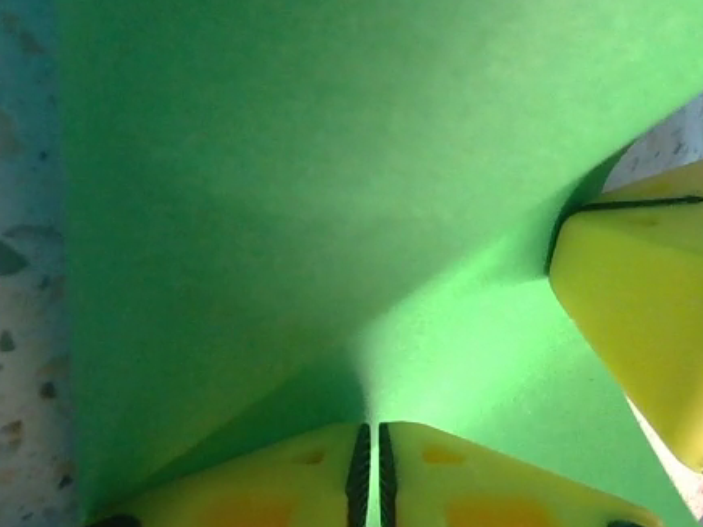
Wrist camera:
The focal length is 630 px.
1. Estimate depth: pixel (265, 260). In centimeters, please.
About 6.7 cm
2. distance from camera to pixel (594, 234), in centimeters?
About 10.0 cm
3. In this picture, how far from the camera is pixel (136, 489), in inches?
About 2.7 in
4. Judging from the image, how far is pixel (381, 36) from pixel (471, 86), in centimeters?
About 1.7 cm
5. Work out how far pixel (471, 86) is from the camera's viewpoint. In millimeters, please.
About 76 mm
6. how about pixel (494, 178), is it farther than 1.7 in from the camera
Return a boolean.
True
